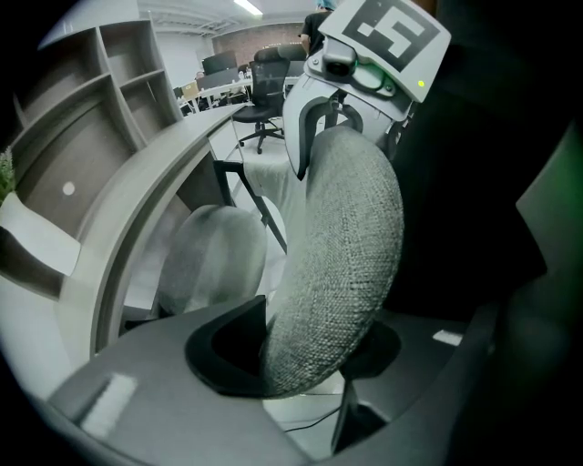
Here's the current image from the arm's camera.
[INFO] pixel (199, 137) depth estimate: 29.6 centimetres.
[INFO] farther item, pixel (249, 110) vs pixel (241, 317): Pixel (249, 110).
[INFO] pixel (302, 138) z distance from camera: 12.9 centimetres.
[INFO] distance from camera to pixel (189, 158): 31.5 centimetres.
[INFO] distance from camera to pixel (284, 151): 150.2 centimetres.
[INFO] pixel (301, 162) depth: 14.7 centimetres.
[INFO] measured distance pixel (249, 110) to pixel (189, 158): 151.1 centimetres.
